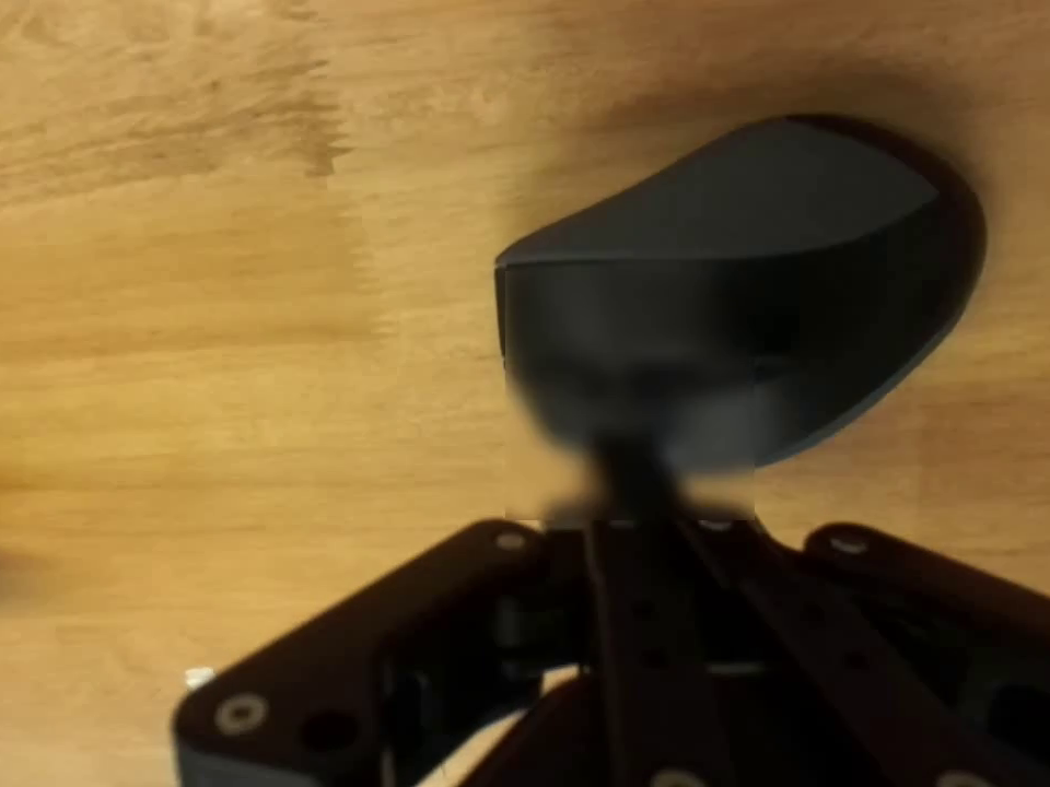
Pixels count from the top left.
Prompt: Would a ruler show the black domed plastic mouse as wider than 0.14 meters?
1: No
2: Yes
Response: 1

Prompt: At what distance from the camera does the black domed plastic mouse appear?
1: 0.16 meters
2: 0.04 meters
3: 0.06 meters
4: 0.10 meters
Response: 1

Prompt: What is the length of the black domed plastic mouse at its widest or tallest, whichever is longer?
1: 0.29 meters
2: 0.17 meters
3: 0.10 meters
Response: 3

